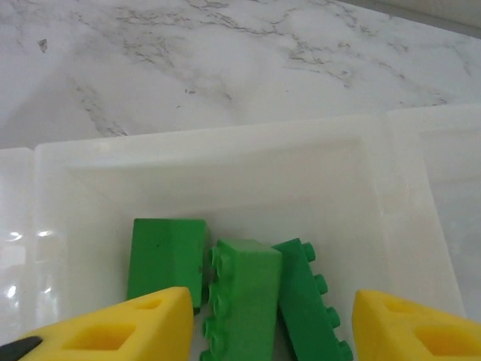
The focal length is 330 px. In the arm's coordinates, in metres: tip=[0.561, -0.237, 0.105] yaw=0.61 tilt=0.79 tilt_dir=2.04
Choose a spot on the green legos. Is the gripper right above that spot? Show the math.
Green legos: at (246, 314)
Where the gripper would land: (259, 301)
Error right in the image ≈ -0.005 m
Error up in the image ≈ -0.005 m
Image right, in the arm's axes = (cos(yaw), sin(yaw)) = (cos(0.61), sin(0.61)) = (0.820, 0.573)
Image up, in the arm's axes = (-sin(yaw), cos(yaw)) = (-0.573, 0.820)
Move = error right × image right + error up × image up = -0.005 × (0.820, 0.573) + (-0.005) × (-0.573, 0.820) = (-0.001, -0.007) m
Goal = tip + move = (0.561, -0.237) + (-0.001, -0.007) = (0.560, -0.244) m
Distance to move = √((-0.001)² + (-0.007)²) = 0.007 m
Lined up (within 0.02 m)? 0.007 < 0.02, so yes
